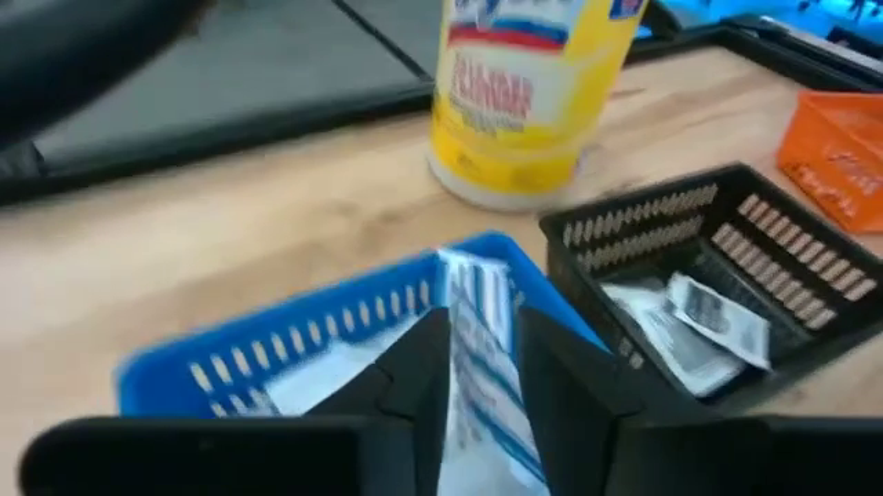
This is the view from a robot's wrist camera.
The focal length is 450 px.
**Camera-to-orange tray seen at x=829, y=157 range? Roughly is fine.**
Approx. 33 centimetres.

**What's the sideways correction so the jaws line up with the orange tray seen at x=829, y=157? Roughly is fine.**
28 centimetres to the right.

